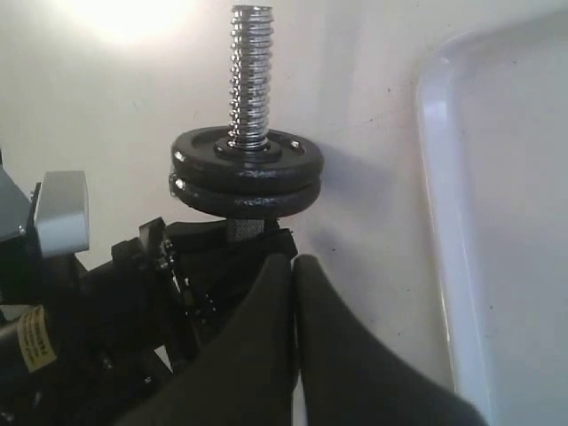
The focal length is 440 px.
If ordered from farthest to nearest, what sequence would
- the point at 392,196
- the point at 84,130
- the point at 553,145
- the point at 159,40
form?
the point at 84,130
the point at 159,40
the point at 392,196
the point at 553,145

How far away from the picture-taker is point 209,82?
1.177 feet

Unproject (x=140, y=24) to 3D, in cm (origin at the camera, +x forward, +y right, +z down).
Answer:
(41.7, -13.5, -15.9)

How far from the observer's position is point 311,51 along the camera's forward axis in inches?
11.21

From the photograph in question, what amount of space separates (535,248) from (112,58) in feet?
1.394

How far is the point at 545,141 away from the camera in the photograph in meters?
0.200

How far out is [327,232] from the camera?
29.6 cm

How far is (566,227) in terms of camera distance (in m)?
0.198

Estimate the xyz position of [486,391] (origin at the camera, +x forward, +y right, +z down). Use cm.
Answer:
(23.3, 10.7, 10.5)

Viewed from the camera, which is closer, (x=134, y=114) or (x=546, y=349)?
(x=546, y=349)

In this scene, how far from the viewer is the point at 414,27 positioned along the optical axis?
0.232m

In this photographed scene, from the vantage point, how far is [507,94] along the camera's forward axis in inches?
8.19

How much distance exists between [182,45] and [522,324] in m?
0.322

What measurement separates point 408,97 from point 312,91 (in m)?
0.070

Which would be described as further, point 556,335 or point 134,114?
point 134,114

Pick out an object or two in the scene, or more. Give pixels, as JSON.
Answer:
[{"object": "bar", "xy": [250, 71]}, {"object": "plate", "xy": [298, 153]}]

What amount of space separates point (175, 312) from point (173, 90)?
8.85 inches

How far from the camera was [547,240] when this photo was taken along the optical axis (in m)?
0.204
